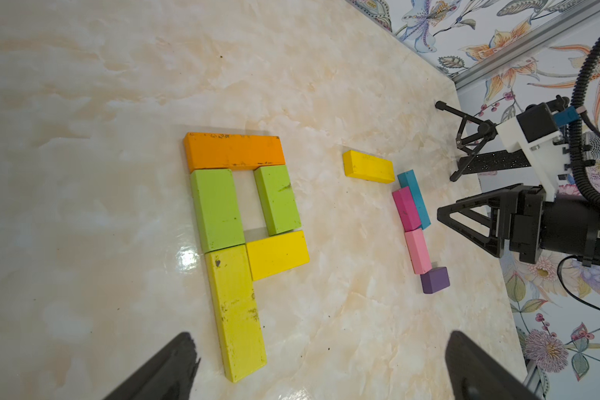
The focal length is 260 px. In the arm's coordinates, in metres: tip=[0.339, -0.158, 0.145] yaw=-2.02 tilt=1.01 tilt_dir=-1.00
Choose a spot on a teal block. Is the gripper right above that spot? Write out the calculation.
Teal block: at (406, 178)
Where the gripper would land: (207, 323)
Error right in the image ~ 0.269 m
Error up in the image ~ 0.183 m
Image right, in the arm's axes = (cos(yaw), sin(yaw)) = (cos(-2.02), sin(-2.02)) = (-0.434, -0.901)
Image up, in the arm's axes = (-sin(yaw), cos(yaw)) = (0.901, -0.434)
Move = error right * image right + error up * image up = 0.269 * (-0.434, -0.901) + 0.183 * (0.901, -0.434) = (0.048, -0.322) m
Target = tip + move = (0.339, -0.158) + (0.048, -0.322) = (0.387, -0.480) m
Distance to move = sqrt(0.048**2 + (-0.322)**2) = 0.326 m
Lined up (within 0.02 m)? 0.326 >= 0.02, so no
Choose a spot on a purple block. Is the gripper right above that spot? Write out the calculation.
Purple block: at (434, 280)
Where the gripper would land: (207, 323)
Error right in the image ~ 0.318 m
Error up in the image ~ 0.041 m
Image right, in the arm's axes = (cos(yaw), sin(yaw)) = (cos(-2.02), sin(-2.02)) = (-0.434, -0.901)
Image up, in the arm's axes = (-sin(yaw), cos(yaw)) = (0.901, -0.434)
Move = error right * image right + error up * image up = 0.318 * (-0.434, -0.901) + 0.041 * (0.901, -0.434) = (-0.101, -0.304) m
Target = tip + move = (0.339, -0.158) + (-0.101, -0.304) = (0.238, -0.462) m
Distance to move = sqrt((-0.101)**2 + (-0.304)**2) = 0.320 m
Lined up (within 0.02 m)? 0.320 >= 0.02, so no
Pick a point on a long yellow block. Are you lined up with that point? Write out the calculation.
Long yellow block: at (278, 252)
Where the gripper would land: (207, 323)
Error right in the image ~ 0.048 m
Error up in the image ~ 0.052 m
Image right, in the arm's axes = (cos(yaw), sin(yaw)) = (cos(-2.02), sin(-2.02)) = (-0.434, -0.901)
Image up, in the arm's axes = (-sin(yaw), cos(yaw)) = (0.901, -0.434)
Move = error right * image right + error up * image up = 0.048 * (-0.434, -0.901) + 0.052 * (0.901, -0.434) = (0.026, -0.066) m
Target = tip + move = (0.339, -0.158) + (0.026, -0.066) = (0.365, -0.224) m
Distance to move = sqrt(0.026**2 + (-0.066)**2) = 0.071 m
Lined up (within 0.02 m)? 0.071 >= 0.02, so no
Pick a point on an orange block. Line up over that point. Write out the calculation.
Orange block: at (215, 151)
Where the gripper would land: (207, 323)
Error right in the image ~ -0.016 m (as if seen from straight overhead; perspective puts the point's pixel right of the landing spot)
Error up in the image ~ 0.122 m
Image right, in the arm's axes = (cos(yaw), sin(yaw)) = (cos(-2.02), sin(-2.02)) = (-0.434, -0.901)
Image up, in the arm's axes = (-sin(yaw), cos(yaw)) = (0.901, -0.434)
Move = error right * image right + error up * image up = -0.016 * (-0.434, -0.901) + 0.122 * (0.901, -0.434) = (0.117, -0.039) m
Target = tip + move = (0.339, -0.158) + (0.117, -0.039) = (0.456, -0.197) m
Distance to move = sqrt(0.117**2 + (-0.039)**2) = 0.123 m
Lined up already (within 0.02 m)? 0.123 >= 0.02, so no
